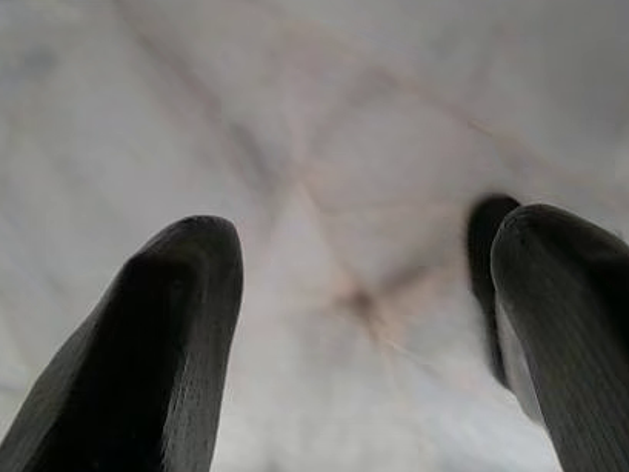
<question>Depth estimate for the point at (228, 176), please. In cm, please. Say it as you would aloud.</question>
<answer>Sixty-nine centimetres</answer>
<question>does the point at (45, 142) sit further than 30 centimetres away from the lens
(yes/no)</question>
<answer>Yes</answer>
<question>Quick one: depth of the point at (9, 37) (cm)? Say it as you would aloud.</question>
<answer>Seventy-nine centimetres</answer>
